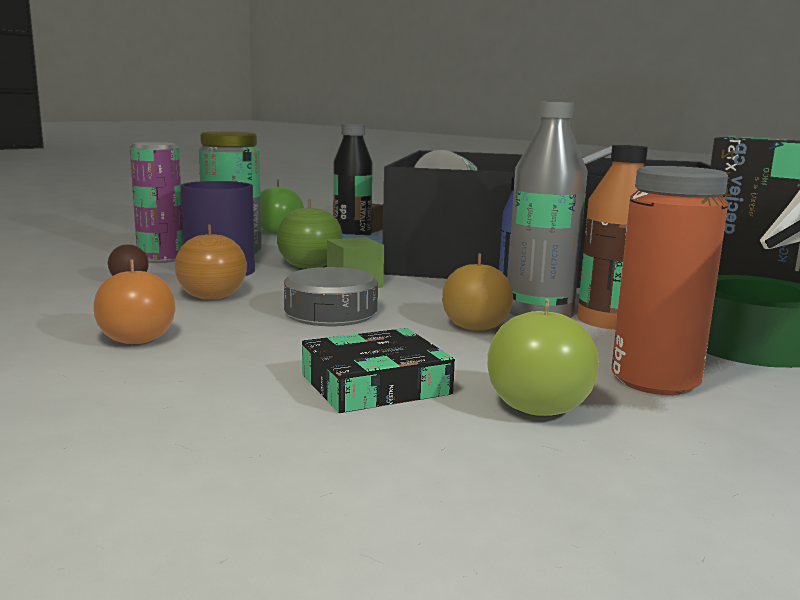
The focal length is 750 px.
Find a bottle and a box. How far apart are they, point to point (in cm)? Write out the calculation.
Bottle: at (547, 216), depth ≈ 66.0 cm
Box: at (376, 369), depth ≈ 48.0 cm
Offset across the image ≈ 18.7 cm
Depth offset = 66.0 - 48.0 = 18.0 cm
Straight-line distance = √(offset across the image² + depth offset²) = √(18.7² + 18.0²) = 26.0 cm
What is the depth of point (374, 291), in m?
0.668
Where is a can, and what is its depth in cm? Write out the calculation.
Pixel: (330, 296)
Opposite edges: (284, 296), (377, 296)
Size in pixels = 377 - 284 = 93 px
Real size ≈ 8.2 cm
Depth = focal length × real size / size in pixels = 750 × 8.2 / 93 = 66.1 cm
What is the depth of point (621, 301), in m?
0.528
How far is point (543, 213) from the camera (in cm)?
66.0
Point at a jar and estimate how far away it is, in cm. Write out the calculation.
Pixel: (669, 278)
Opposite edges: (657, 393), (682, 167)
Size in pixels = √((682 - 657)² + (393 - 167)²) = 227 px
Real size ≈ 15.3 cm
Depth = focal length × real size / size in pixels = 750 × 15.3 / 227 = 50.6 cm
